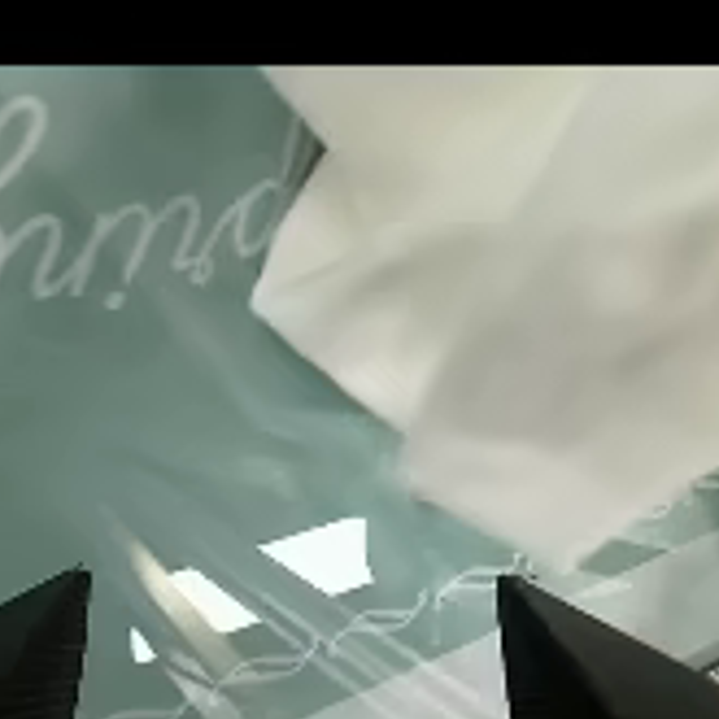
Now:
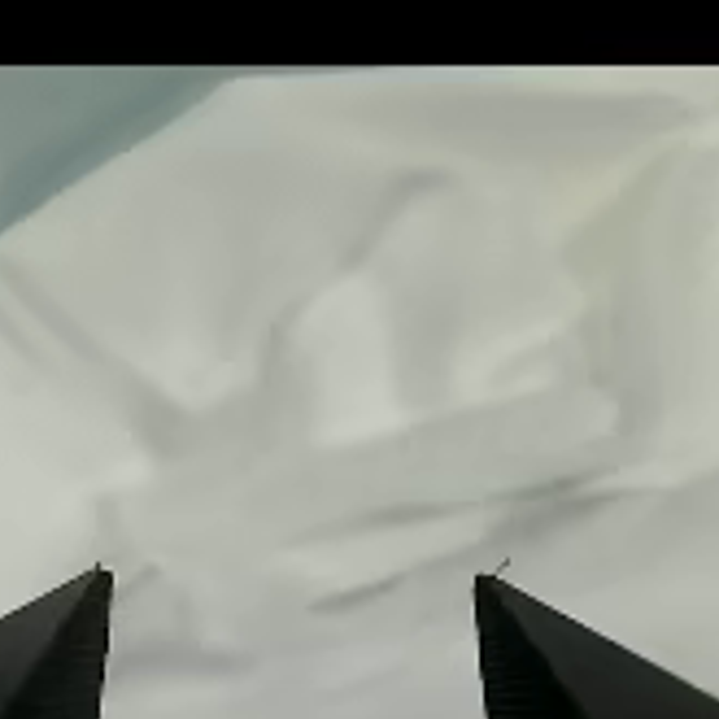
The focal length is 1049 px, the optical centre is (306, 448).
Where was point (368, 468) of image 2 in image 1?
out of view
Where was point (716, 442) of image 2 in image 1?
out of view
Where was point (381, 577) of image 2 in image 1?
out of view
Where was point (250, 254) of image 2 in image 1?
out of view
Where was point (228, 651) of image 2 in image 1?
out of view
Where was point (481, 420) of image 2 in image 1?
out of view
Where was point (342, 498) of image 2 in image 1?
out of view
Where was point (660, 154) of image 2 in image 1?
out of view
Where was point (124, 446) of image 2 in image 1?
out of view
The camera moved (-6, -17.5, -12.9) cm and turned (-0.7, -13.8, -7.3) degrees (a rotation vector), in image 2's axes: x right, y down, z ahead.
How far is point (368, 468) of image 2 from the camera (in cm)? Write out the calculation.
Same point in image 1: out of view, so can't triangulate
Estimated depth: about 26.4 cm
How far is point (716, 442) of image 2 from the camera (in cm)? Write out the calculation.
Same point in image 1: out of view, so can't triangulate
Estimated depth: about 29.9 cm
